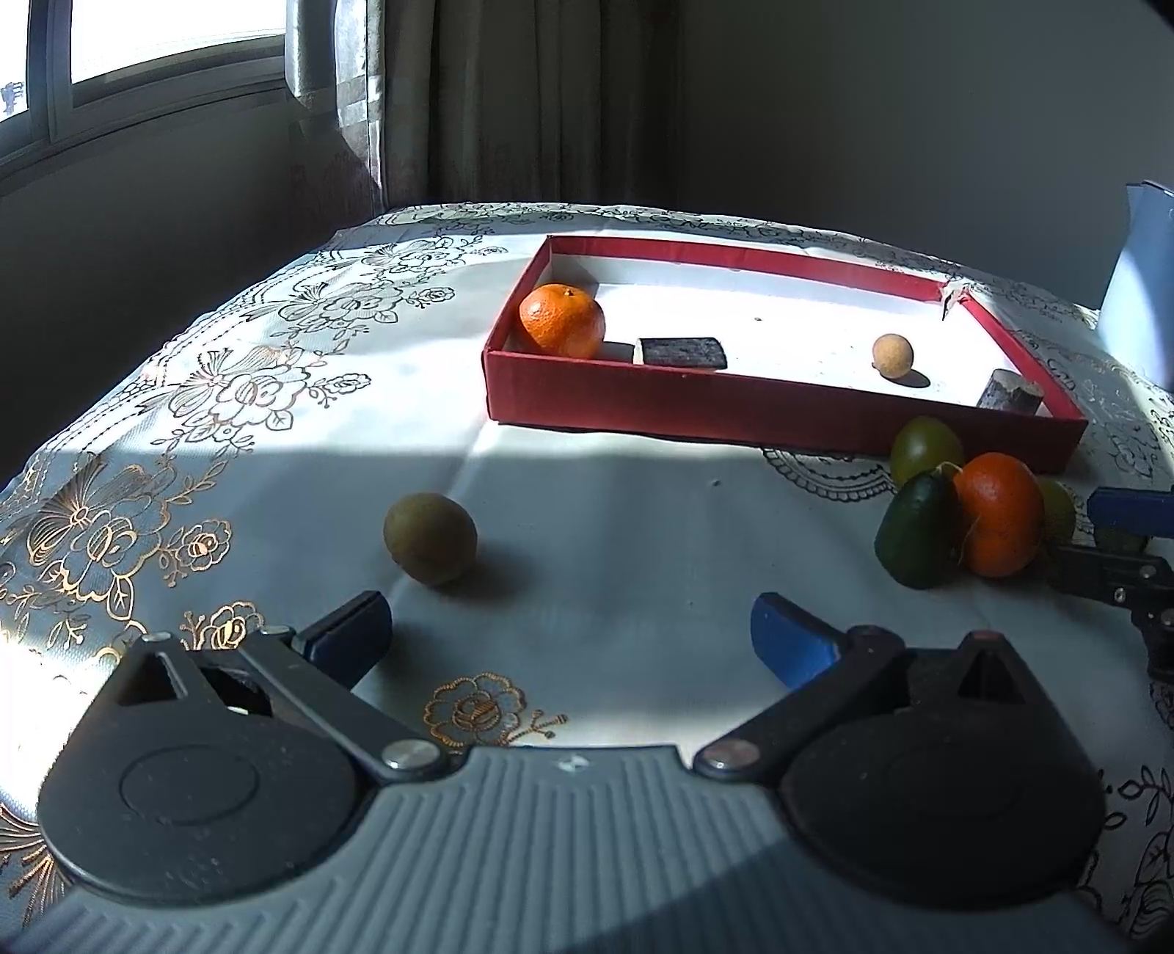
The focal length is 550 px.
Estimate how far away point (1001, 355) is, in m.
0.276
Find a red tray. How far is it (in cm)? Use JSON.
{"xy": [527, 389], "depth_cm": 21.9}
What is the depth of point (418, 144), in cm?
61.9
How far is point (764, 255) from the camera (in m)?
0.347
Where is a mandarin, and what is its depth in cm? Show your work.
Location: (560, 316)
Edges: (519, 313), (604, 326)
Span in pixels = sqrt((604 - 519)^2 + (326 - 313)^2) = 86 px
True span: about 4.1 cm
Depth = focal length * true span / span in pixels = 550 * 4.1 / 86 = 26.2 cm
